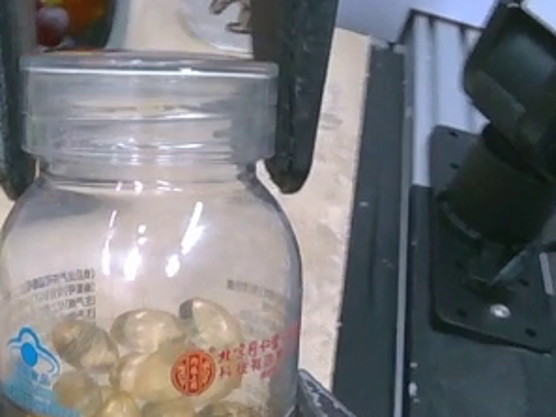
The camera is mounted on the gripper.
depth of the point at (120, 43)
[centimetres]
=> 44.7 cm.
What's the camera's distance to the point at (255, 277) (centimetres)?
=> 10.8 cm.
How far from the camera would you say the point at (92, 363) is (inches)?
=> 3.9 in.
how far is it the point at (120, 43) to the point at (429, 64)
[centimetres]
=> 30.7 cm.
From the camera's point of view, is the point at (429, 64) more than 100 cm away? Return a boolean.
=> False
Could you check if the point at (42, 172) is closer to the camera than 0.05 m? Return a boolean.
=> False
